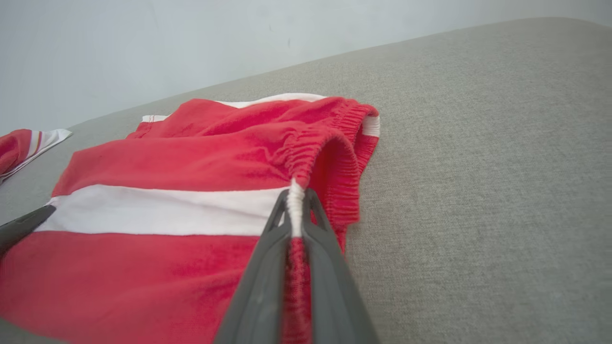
<question>Compare the surface at x=78, y=325 with the surface at x=154, y=168: which one is closer to the camera?</question>
<answer>the surface at x=78, y=325</answer>
<question>whether the surface at x=383, y=284 is farther from the viewer than the surface at x=528, y=72
Yes or no?</question>
<answer>no</answer>
<question>is the surface at x=372, y=227 behind the surface at x=105, y=181 depth-wise
Yes or no?</question>
<answer>no</answer>
<question>Please tell me the depth of the surface at x=69, y=206 as seen from the camera. In inches, please.</question>
<answer>roughly 7.4 in</answer>
<question>The surface at x=78, y=325 and the surface at x=105, y=181: distance in inches?</question>
<answer>roughly 4.1 in</answer>
